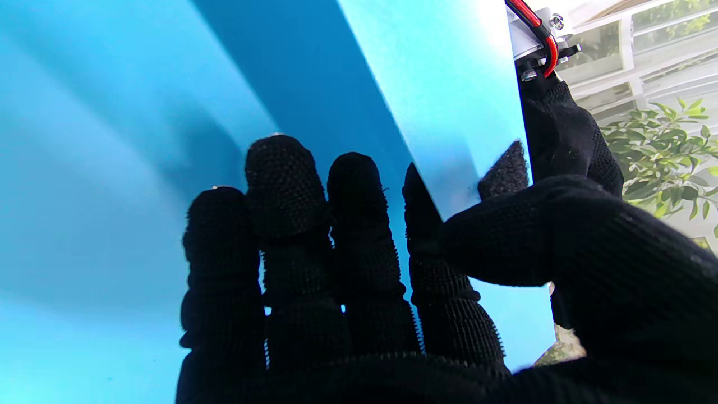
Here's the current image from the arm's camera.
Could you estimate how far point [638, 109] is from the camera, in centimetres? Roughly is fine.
61
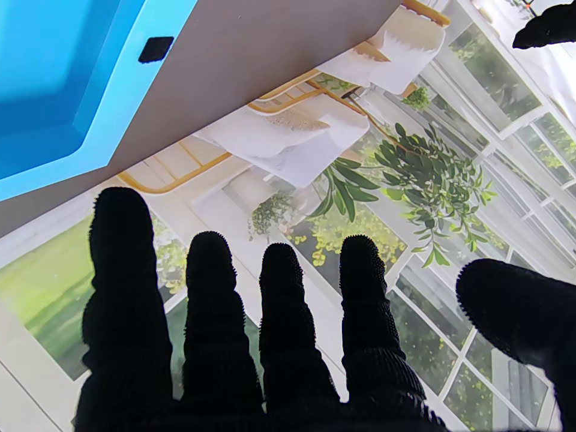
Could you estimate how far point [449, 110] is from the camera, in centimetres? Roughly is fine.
89
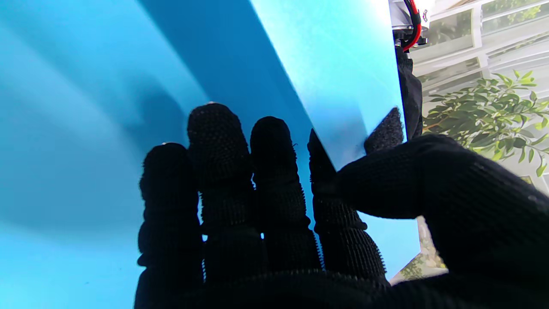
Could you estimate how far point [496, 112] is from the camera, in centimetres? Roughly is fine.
53
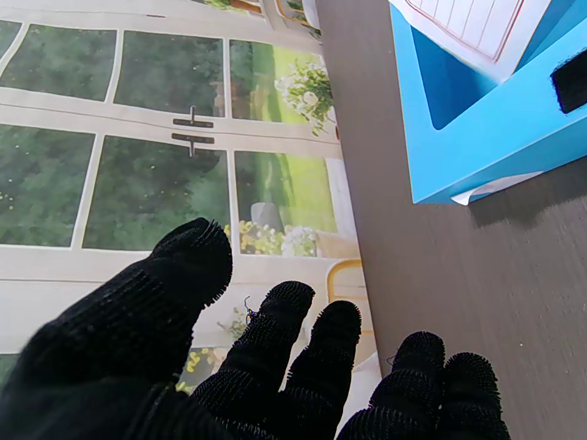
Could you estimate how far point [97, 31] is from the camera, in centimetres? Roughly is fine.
59
